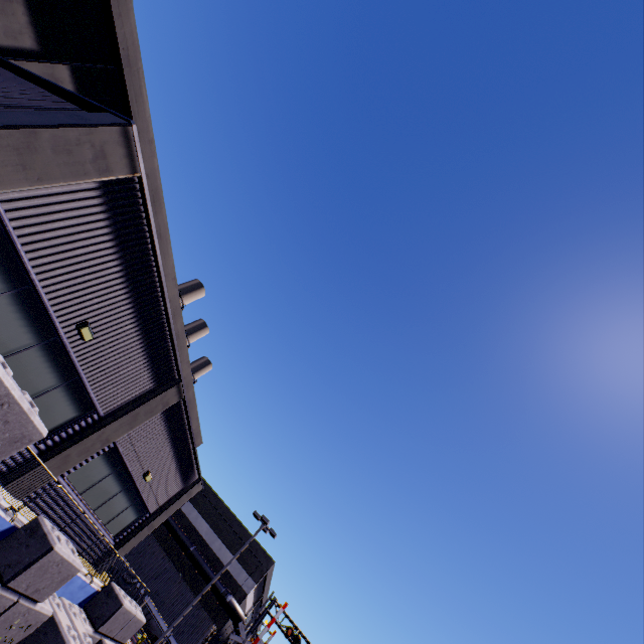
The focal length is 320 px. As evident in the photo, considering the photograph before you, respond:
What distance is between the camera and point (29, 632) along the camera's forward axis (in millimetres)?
8117

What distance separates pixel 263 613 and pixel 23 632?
1079 inches

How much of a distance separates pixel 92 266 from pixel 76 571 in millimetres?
7844

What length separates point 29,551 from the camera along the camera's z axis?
712cm

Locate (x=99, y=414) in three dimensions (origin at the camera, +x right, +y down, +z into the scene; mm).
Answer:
(-6711, 2772, 9695)

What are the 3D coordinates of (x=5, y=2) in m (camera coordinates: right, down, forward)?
(-9.31, -9.39, 9.47)

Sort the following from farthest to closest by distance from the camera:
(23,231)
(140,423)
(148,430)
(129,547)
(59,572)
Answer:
(129,547)
(148,430)
(140,423)
(59,572)
(23,231)

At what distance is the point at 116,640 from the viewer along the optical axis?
1253 cm

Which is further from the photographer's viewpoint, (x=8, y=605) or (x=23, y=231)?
(x=8, y=605)

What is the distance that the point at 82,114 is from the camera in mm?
6344

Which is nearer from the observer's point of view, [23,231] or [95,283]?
[23,231]

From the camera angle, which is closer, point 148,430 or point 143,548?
point 148,430

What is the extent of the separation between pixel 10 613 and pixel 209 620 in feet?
80.6

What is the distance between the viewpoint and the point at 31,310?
702 centimetres

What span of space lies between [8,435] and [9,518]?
4.00 m

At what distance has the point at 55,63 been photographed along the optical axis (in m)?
10.7

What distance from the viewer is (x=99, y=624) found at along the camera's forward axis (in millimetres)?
10930

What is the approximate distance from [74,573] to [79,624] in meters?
3.39

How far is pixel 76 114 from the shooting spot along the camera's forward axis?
6285 millimetres

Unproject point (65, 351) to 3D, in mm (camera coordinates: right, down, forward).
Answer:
(-6350, 736, 7984)

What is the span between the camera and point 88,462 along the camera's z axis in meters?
10.3

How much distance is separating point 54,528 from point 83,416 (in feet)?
9.22

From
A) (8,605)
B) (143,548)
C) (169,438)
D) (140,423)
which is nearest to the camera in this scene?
(8,605)
